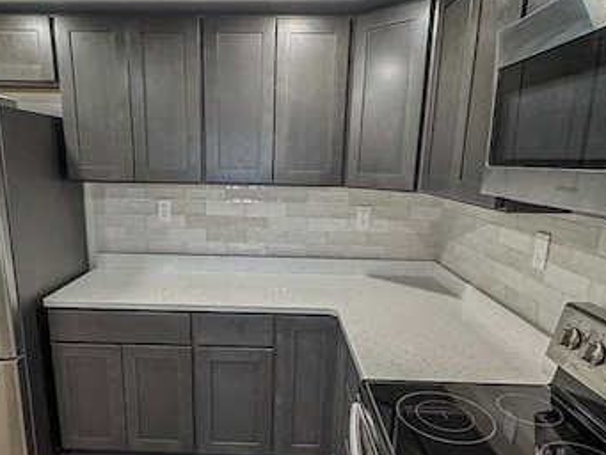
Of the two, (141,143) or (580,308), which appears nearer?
(580,308)

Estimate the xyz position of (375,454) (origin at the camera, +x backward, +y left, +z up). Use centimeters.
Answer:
(-109, -17, -55)

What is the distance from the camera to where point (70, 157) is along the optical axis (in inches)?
89.6

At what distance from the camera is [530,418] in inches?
48.5

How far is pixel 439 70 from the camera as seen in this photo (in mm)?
1987

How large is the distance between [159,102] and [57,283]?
3.38 ft

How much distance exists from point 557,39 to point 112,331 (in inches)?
77.0

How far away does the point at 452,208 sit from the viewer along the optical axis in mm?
2509

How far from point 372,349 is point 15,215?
1.55 m

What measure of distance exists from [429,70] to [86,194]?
74.0 inches

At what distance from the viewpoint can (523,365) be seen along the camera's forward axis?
156cm

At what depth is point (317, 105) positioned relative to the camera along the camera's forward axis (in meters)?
2.33

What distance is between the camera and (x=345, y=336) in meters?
1.80

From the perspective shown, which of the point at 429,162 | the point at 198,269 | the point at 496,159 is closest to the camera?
the point at 496,159

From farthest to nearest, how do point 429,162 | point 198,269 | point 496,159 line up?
point 198,269 → point 429,162 → point 496,159

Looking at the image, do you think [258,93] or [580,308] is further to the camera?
[258,93]

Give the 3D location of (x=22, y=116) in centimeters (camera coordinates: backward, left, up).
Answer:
(-194, 121, 47)

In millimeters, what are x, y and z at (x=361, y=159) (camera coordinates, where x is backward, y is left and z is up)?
(-2295, -266, 313)

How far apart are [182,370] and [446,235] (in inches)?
61.3

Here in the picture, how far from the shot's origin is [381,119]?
7.32 ft

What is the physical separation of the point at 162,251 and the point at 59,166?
0.71m

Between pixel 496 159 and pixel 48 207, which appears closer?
pixel 496 159

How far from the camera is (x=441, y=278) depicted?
2.56 metres
